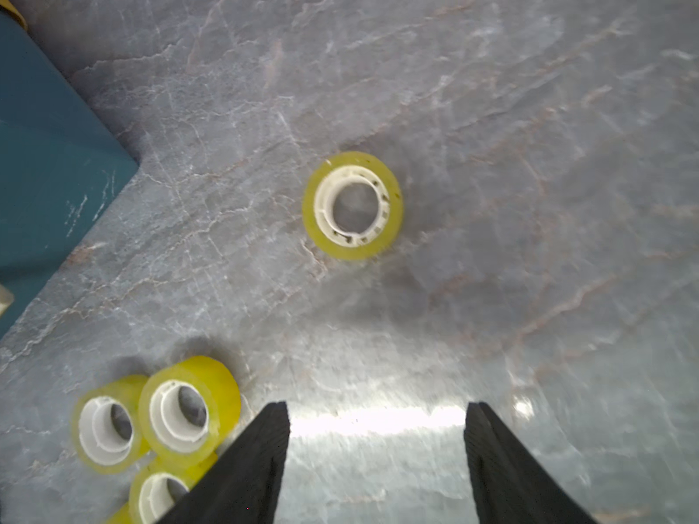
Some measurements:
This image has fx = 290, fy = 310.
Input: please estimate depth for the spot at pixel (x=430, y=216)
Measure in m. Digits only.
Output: 0.147
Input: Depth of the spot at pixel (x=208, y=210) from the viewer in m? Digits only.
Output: 0.174
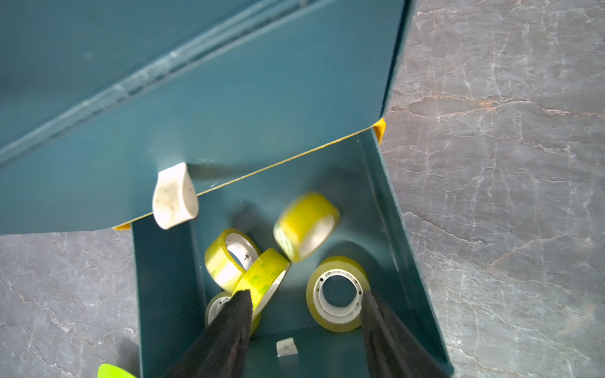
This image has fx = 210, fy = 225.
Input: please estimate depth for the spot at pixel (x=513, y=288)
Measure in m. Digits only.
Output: 0.145
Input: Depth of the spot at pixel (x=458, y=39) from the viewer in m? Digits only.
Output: 0.178
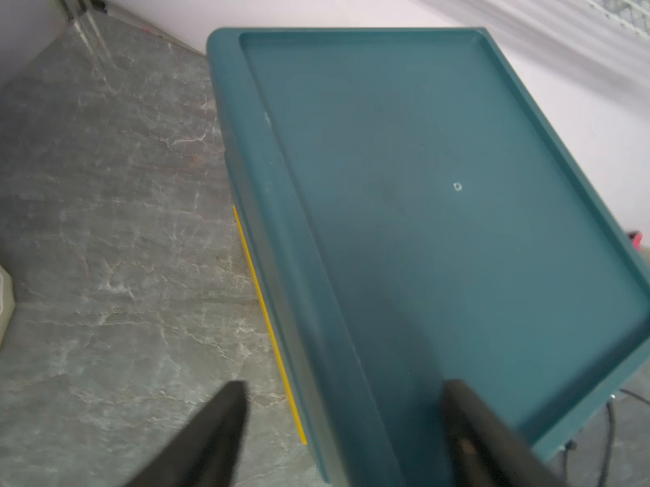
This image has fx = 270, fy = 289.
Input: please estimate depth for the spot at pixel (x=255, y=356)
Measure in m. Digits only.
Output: 0.291
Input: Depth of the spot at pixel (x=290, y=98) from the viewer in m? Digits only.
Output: 0.126
